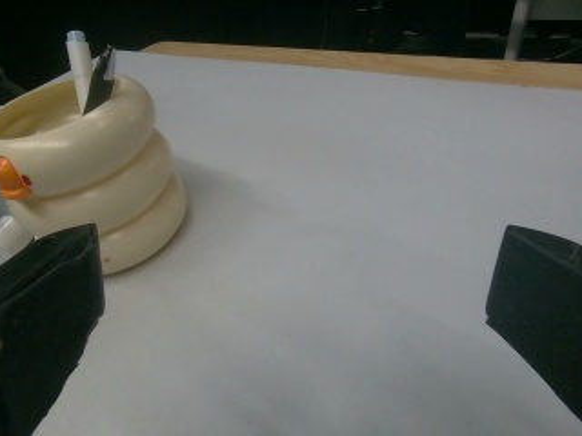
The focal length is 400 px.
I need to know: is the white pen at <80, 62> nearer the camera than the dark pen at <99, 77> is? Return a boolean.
False
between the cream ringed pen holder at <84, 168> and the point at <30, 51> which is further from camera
Farther: the point at <30, 51>
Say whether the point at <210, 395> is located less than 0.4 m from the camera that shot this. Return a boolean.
True
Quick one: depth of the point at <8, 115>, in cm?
It's about 22.2 cm away.
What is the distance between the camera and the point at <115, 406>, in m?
Its depth is about 0.177 m.
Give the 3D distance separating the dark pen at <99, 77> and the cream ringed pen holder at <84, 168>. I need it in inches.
Close to 1.8 in.
